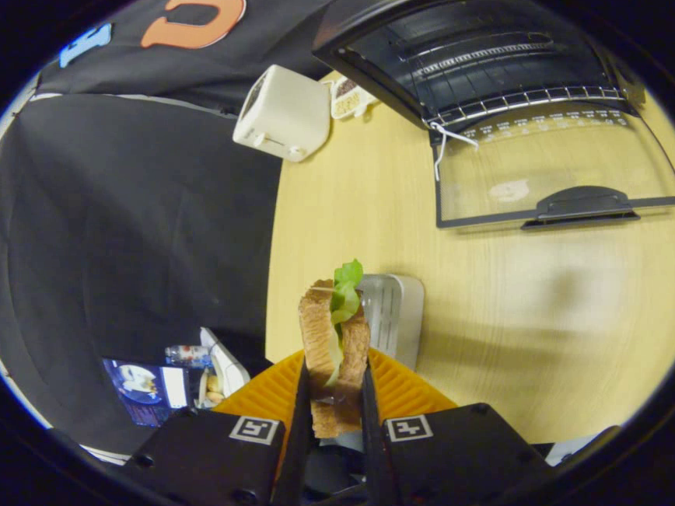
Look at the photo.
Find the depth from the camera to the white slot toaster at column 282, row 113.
0.338m.
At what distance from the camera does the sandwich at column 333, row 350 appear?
0.117m.
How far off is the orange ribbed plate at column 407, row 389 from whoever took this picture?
0.093m.
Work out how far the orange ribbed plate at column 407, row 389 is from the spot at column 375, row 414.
0.023m.
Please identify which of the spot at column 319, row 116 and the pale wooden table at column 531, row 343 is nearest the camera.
The pale wooden table at column 531, row 343.
